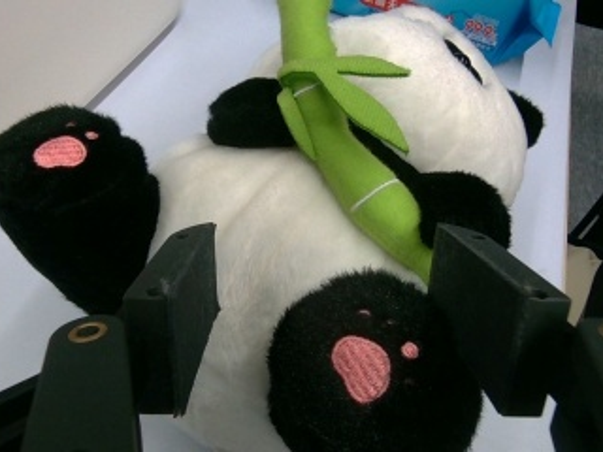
Can you tell how far the spot at pixel (168, 66) is from the camera (inches)?

12.1 in

Now determine: the spot at pixel (270, 243) or the spot at pixel (36, 343), which is farther from the camera?

the spot at pixel (36, 343)

Does the spot at pixel (424, 394) appear closer to the camera than the green bamboo stalk at pixel (342, 149) in this picture?

yes

